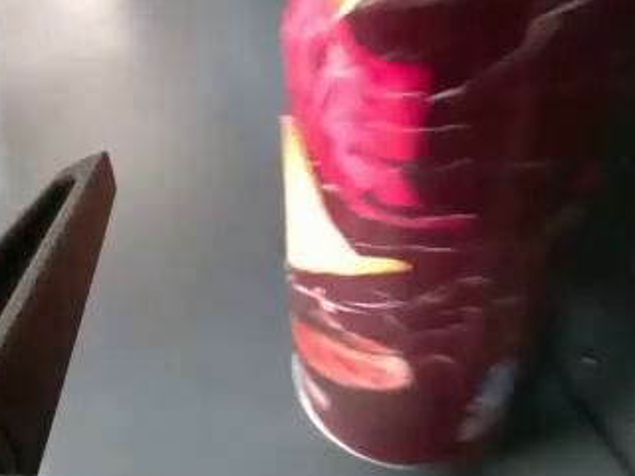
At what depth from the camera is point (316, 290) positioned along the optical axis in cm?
13.5

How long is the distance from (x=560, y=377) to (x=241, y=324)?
111mm

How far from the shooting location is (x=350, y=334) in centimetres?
13.9

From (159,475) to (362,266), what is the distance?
123 millimetres

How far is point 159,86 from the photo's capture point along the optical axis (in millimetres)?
316

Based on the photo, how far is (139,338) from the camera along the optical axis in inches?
9.29

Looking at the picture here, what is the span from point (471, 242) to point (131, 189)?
20.5cm

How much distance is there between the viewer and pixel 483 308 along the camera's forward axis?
0.125 meters

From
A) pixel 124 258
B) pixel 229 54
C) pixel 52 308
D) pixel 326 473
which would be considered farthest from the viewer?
pixel 229 54

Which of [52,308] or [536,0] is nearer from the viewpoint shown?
[536,0]

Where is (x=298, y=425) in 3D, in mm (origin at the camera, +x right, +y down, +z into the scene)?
(-6, 61, 215)

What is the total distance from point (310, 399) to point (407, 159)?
0.375ft

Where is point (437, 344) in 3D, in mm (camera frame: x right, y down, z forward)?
(24, 21, 134)

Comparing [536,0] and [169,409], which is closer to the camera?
[536,0]

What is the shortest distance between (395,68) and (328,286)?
0.058 m

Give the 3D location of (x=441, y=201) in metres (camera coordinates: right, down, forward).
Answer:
(0.019, -0.006, 0.100)

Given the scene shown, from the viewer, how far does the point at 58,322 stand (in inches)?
3.83

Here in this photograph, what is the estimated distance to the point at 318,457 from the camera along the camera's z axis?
20.8 cm

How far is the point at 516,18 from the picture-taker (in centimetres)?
7.5

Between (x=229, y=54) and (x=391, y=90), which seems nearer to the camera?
(x=391, y=90)

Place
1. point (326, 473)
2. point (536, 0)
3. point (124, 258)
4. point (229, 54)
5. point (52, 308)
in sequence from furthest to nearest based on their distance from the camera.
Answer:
point (229, 54), point (124, 258), point (326, 473), point (52, 308), point (536, 0)

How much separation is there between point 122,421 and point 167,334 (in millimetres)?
34

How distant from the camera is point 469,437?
17.5 centimetres
